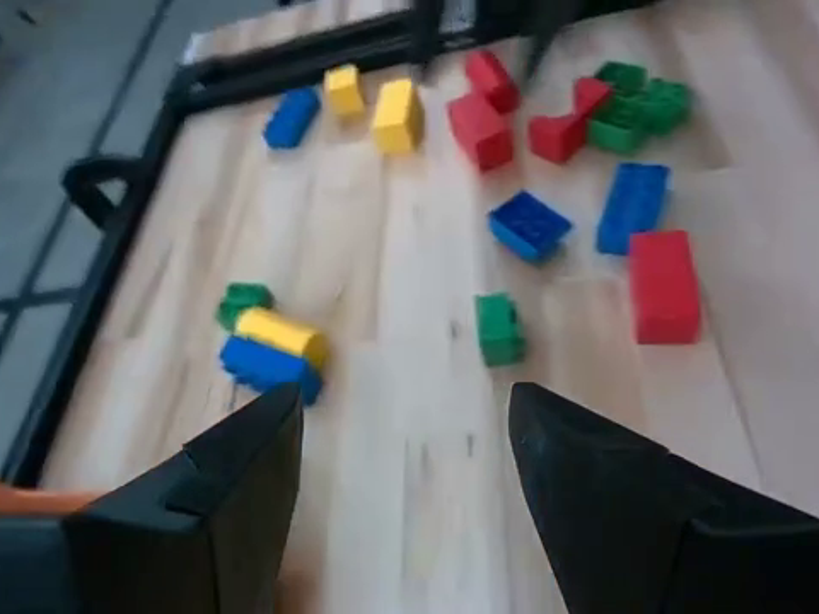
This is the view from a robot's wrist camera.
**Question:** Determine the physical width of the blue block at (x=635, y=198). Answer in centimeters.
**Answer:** 3.2 cm

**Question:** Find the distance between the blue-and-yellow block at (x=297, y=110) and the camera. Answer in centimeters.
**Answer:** 53.4 cm

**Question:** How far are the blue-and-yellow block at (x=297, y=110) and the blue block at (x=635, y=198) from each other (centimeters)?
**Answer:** 32.4 cm

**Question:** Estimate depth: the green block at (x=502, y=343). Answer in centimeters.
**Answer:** 31.6 cm

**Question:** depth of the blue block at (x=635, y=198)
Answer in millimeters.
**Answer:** 349 mm

